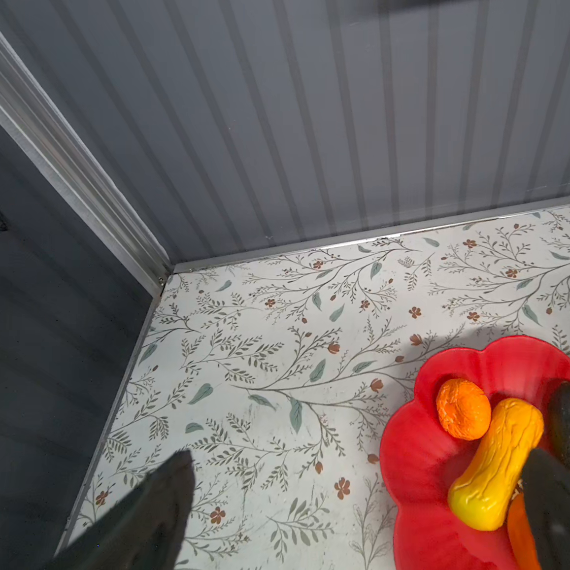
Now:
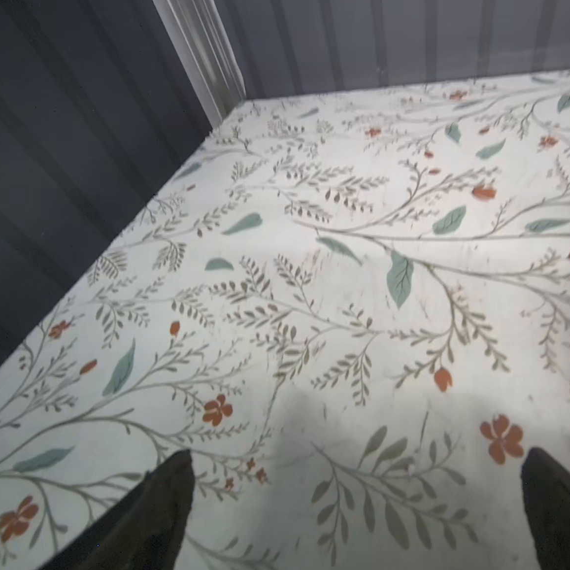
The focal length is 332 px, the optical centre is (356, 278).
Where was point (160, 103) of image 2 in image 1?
[110, 299]
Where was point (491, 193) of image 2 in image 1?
[337, 348]
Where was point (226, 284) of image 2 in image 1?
[202, 440]
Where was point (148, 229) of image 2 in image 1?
[135, 410]
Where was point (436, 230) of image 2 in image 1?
[311, 379]
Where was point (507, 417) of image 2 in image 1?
[344, 477]
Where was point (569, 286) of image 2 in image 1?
[369, 403]
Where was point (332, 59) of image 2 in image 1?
[230, 230]
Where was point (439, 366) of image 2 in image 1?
[317, 461]
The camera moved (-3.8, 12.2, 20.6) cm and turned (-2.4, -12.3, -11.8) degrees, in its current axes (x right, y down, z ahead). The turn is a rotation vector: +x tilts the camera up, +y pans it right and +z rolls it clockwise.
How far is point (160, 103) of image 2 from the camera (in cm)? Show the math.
Same point in image 1: (110, 299)
Lens distortion: small, but non-square pixels can throw off triangulation
Estimated depth ≈ 36.7 cm
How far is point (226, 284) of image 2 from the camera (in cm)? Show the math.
Same point in image 1: (202, 440)
Lens distortion: small, but non-square pixels can throw off triangulation
Estimated depth ≈ 21.3 cm
